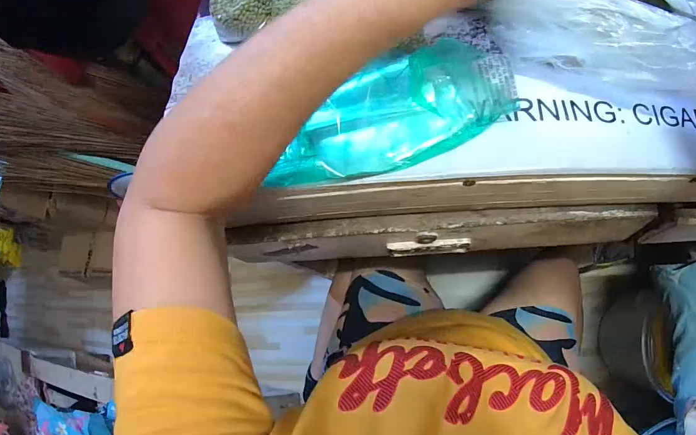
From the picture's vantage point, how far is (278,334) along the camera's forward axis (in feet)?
3.491

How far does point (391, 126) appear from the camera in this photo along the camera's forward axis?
274 millimetres

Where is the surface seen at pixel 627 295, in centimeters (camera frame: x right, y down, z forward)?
(74.9, 20.8, 82.3)

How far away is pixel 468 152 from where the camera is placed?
265 mm

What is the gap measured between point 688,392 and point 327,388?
23.11 inches

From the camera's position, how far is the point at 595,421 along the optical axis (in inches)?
8.03

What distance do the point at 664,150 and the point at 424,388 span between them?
0.262 metres

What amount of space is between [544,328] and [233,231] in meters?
0.462

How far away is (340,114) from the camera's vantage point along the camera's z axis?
0.281 m

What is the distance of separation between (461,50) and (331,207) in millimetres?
172

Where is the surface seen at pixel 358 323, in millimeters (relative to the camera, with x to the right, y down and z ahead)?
(13, 162, 576)

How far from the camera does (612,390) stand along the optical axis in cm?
76.9

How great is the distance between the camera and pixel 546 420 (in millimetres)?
211

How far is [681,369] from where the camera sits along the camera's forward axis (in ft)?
1.310

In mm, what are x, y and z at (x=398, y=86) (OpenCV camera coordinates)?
(36, -101, 282)

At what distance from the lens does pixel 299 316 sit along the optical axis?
1056 millimetres
